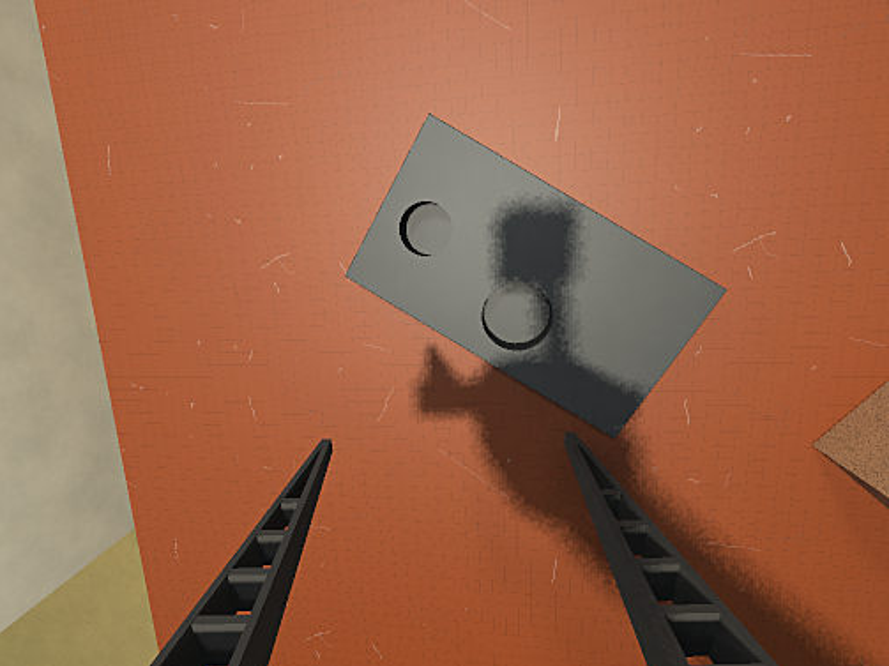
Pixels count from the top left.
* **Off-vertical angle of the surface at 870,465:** 0 deg
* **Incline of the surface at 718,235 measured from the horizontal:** 0 deg
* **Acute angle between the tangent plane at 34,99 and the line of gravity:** 0 deg
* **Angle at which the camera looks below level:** 76 deg
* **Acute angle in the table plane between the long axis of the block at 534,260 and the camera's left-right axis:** 30 deg
